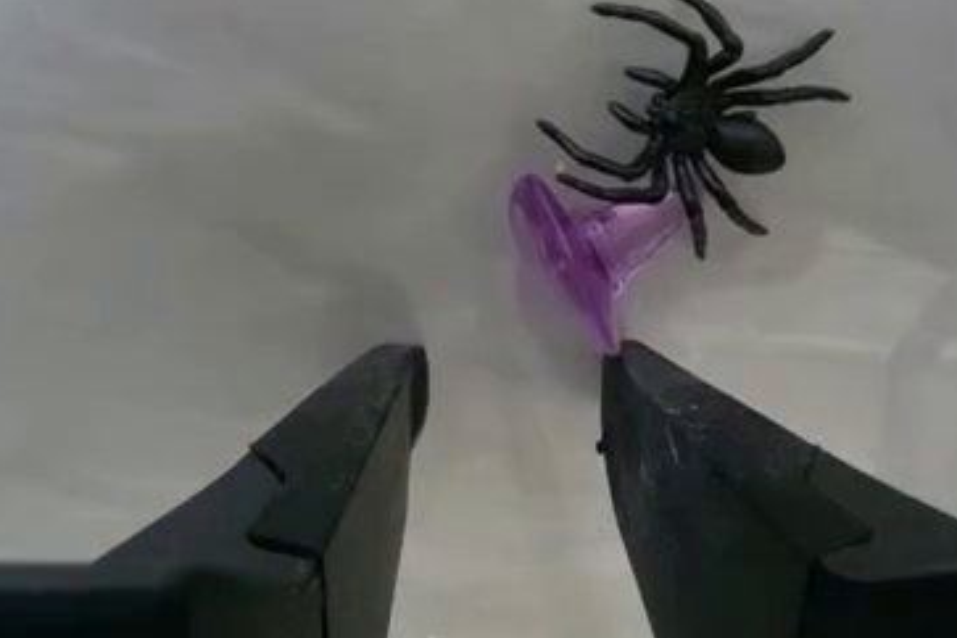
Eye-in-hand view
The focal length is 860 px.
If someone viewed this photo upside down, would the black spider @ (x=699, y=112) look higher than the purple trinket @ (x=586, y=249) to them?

no

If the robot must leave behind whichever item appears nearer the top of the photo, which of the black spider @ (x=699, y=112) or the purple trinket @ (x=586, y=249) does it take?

the purple trinket

